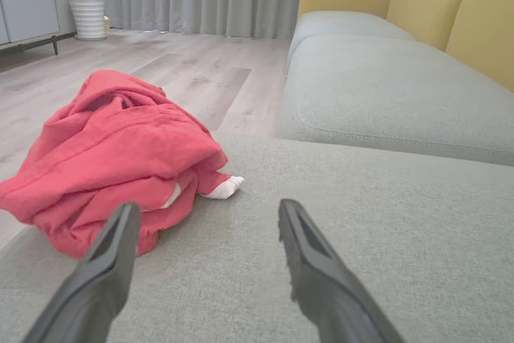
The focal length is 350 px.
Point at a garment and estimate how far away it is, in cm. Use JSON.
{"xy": [122, 148], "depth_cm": 27.5}
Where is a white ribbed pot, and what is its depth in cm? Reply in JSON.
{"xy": [86, 4], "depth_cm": 311.7}
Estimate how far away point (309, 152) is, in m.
0.464
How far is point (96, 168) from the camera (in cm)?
26.8
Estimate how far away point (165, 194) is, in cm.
28.1
